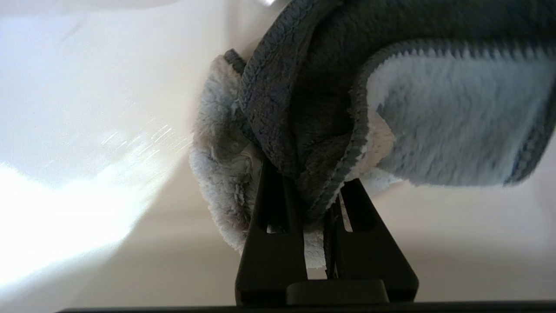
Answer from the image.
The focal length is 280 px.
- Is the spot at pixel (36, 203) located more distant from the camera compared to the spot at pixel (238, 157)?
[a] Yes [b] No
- [a] Yes
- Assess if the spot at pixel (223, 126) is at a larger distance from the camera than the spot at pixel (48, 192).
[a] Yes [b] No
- [b] No
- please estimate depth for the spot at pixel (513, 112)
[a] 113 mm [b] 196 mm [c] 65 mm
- [a] 113 mm
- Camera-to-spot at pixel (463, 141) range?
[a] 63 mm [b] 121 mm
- [b] 121 mm
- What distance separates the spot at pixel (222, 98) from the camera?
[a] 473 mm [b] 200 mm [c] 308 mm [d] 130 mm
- [d] 130 mm
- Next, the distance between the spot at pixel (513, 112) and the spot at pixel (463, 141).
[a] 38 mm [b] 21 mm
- [b] 21 mm
